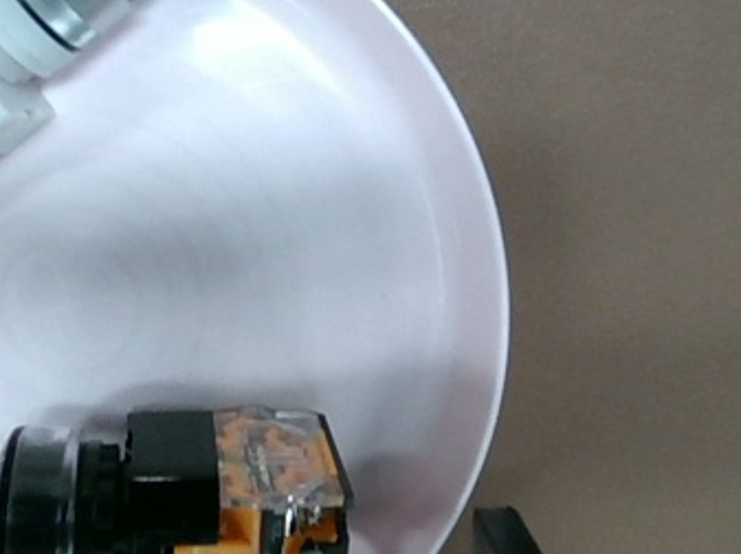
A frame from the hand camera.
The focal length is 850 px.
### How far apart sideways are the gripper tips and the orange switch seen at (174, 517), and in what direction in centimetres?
left by 0.8

